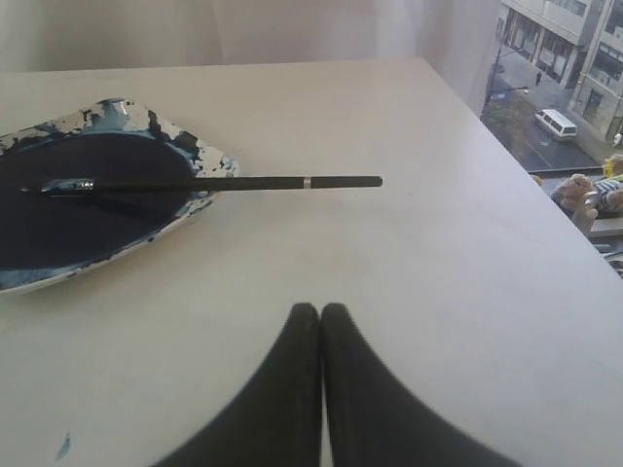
distance from pixel [117, 127] to pixel [233, 234], in centimeters?
=> 21.6 centimeters
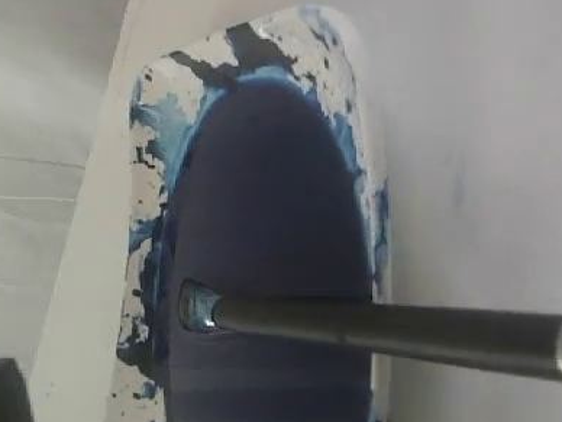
distance from pixel [206, 261] to pixel [445, 344], in centimeters?
=> 19.6 centimeters
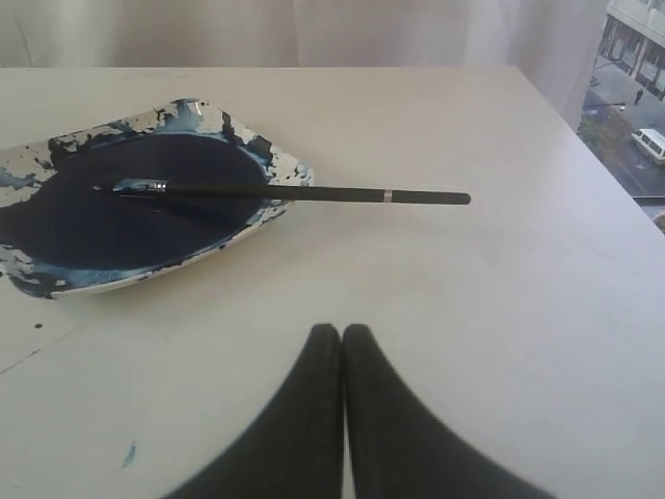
distance from pixel [276, 233] to pixel [155, 164], in centimeters?
=> 15.1 centimeters
